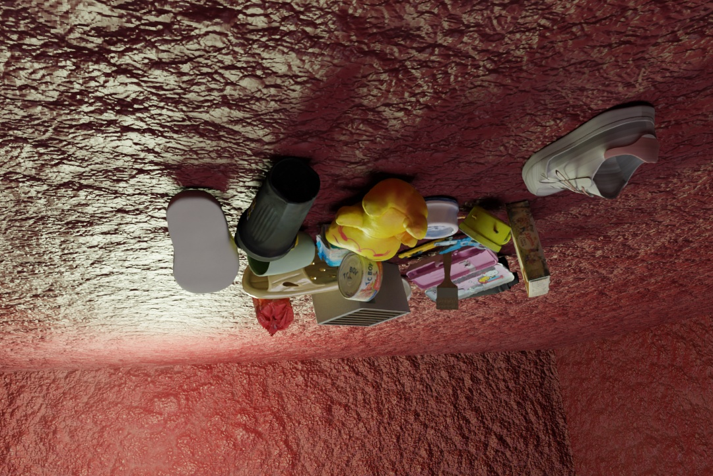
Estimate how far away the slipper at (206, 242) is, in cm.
99.9
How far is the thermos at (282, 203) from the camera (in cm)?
89.8
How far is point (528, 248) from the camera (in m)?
1.09
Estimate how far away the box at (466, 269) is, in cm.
134.2
